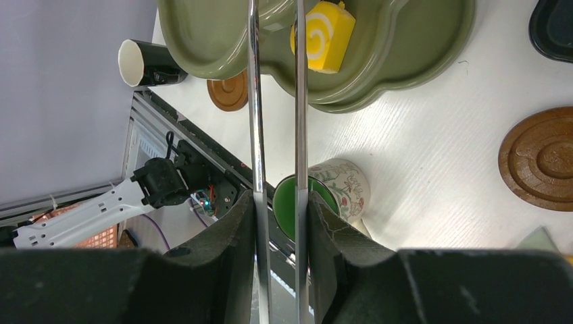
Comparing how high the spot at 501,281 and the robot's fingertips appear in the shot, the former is lower.
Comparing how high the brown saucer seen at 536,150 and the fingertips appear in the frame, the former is higher.
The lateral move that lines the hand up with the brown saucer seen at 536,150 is 27 centimetres to the right.
